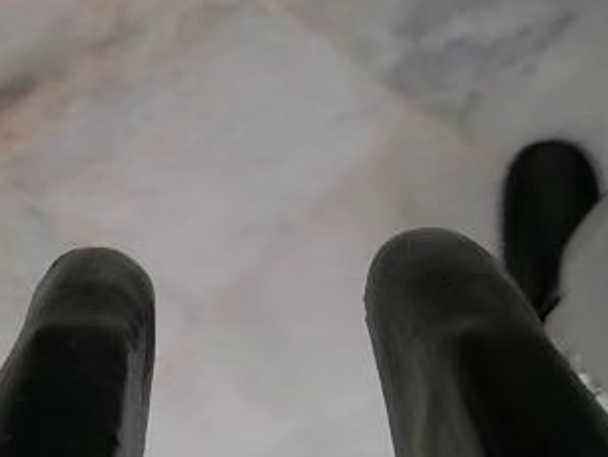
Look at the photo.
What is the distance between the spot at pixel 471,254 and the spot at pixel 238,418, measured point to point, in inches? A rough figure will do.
Around 23 in, point to point.
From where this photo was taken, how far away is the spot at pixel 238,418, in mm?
It's roughly 658 mm from the lens.
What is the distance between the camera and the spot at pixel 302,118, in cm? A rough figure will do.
Depth: 63 cm.
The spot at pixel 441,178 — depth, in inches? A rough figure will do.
25 in or so.
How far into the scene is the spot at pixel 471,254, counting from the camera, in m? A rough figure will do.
Close to 0.10 m.
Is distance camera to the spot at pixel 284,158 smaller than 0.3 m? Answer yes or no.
no
